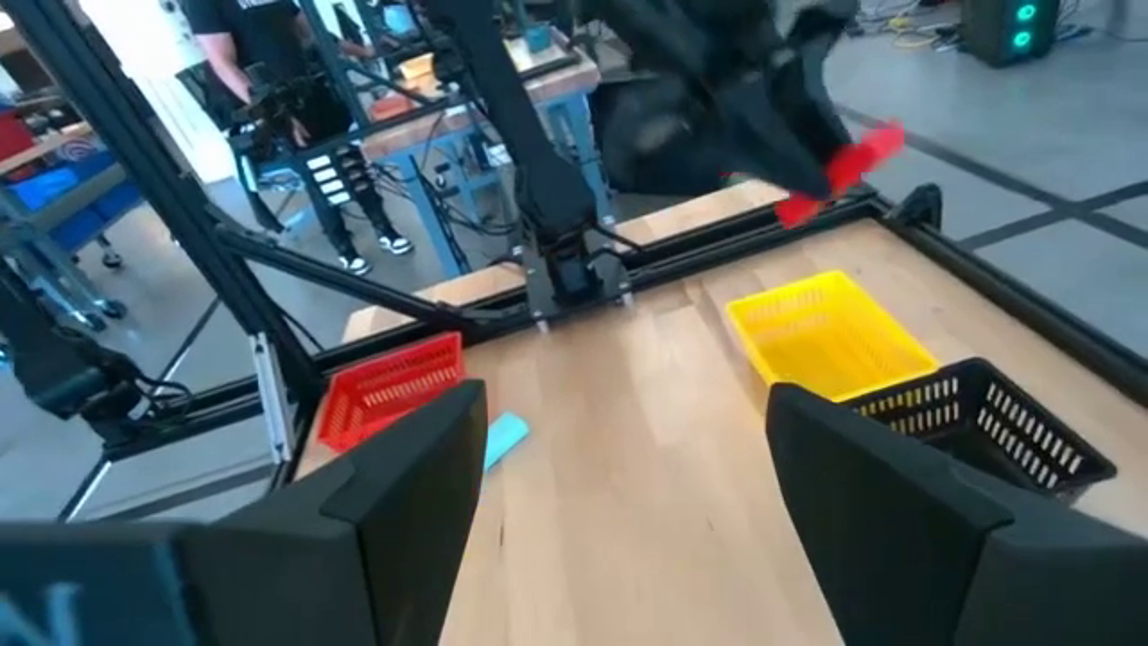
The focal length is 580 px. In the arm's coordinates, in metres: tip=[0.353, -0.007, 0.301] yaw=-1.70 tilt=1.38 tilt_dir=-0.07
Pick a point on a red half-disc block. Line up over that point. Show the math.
Red half-disc block: at (854, 164)
Where the gripper would land: below the picture
Offset right in the picture ≈ 0.133 m
Offset up in the picture ≈ 0.237 m
Picture right, in the arm's axes = (cos(yaw), sin(yaw)) = (cos(-1.70), sin(-1.70)) = (-0.129, -0.992)
Picture up, in the arm's axes = (-sin(yaw), cos(yaw)) = (0.992, -0.129)
Move = offset right × picture right + offset up × picture up = 0.133 × (-0.129, -0.992) + 0.237 × (0.992, -0.129) = (0.218, -0.163) m
Target = tip + move = (0.353, -0.007) + (0.218, -0.163) = (0.571, -0.170) m
Distance to move = √(0.218² + (-0.163)²) = 0.272 m
Already lined up (within 0.02 m)? 0.272 ≥ 0.02, so no
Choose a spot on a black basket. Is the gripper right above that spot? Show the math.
Black basket: at (962, 410)
Where the gripper would land: below the picture
Offset right in the picture ≈ 0.203 m
Offset up in the picture ≈ 0.245 m
Picture right, in the arm's axes = (cos(yaw), sin(yaw)) = (cos(-1.70), sin(-1.70)) = (-0.129, -0.992)
Picture up, in the arm's axes = (-sin(yaw), cos(yaw)) = (0.992, -0.129)
Move = offset right × picture right + offset up × picture up = 0.203 × (-0.129, -0.992) + 0.245 × (0.992, -0.129) = (0.217, -0.233) m
Target = tip + move = (0.353, -0.007) + (0.217, -0.233) = (0.570, -0.240) m
Distance to move = √(0.217² + (-0.233)²) = 0.318 m
Lined up (within 0.02 m)? 0.318 ≥ 0.02, so no
